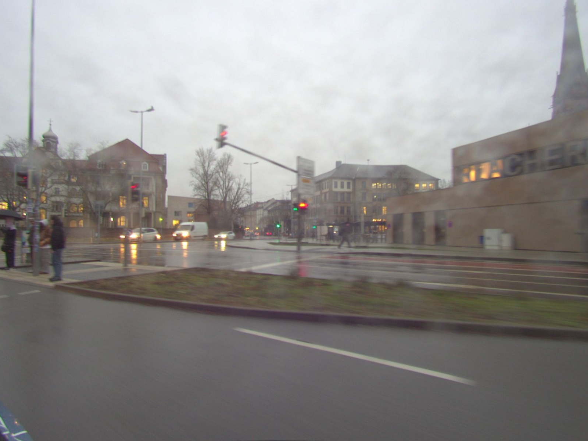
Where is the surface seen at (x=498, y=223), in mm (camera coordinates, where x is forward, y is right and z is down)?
(25258, 13705, 187)

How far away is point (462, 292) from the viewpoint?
2809 cm

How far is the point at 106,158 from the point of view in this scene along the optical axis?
7363 cm

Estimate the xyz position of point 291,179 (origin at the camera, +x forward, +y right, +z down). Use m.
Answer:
(24.48, -0.21, -2.64)

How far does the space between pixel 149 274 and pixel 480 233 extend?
77.3 ft

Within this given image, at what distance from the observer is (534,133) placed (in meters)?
22.8

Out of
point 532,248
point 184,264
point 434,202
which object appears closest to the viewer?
point 184,264

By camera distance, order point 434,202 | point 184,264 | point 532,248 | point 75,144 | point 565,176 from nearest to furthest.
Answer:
point 184,264 → point 565,176 → point 532,248 → point 434,202 → point 75,144

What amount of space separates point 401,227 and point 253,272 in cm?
2727

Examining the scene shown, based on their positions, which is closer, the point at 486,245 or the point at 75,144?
the point at 486,245

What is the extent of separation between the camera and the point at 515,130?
2396 centimetres

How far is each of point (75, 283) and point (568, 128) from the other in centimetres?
2472

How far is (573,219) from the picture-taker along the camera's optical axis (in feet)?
68.1

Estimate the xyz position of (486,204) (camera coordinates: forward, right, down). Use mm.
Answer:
(26134, 13412, -1051)

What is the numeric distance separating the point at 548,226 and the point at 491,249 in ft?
12.5

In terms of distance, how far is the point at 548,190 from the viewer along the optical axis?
22019 millimetres

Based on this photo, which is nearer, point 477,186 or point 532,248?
point 532,248

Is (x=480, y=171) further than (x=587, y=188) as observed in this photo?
Yes

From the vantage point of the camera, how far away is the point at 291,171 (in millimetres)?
24280

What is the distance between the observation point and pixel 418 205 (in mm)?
33067

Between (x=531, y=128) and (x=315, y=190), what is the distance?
13.7 metres

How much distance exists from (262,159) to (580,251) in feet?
59.3

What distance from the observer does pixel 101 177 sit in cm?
7147
